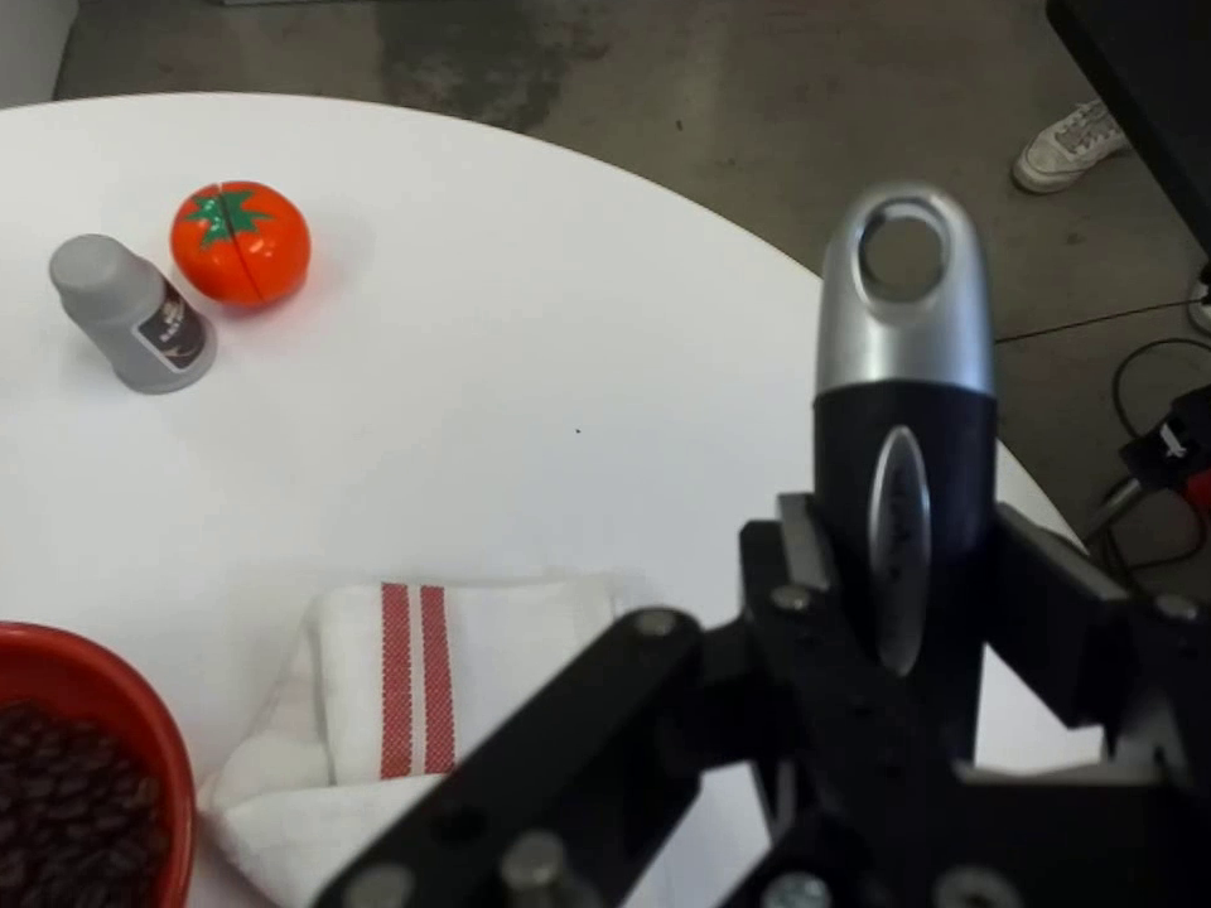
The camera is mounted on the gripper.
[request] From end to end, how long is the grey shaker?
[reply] About 7.7 centimetres
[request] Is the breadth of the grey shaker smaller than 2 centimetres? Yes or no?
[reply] No
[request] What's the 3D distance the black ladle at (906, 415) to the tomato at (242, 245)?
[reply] About 37.3 centimetres
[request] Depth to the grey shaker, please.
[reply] About 38.2 centimetres
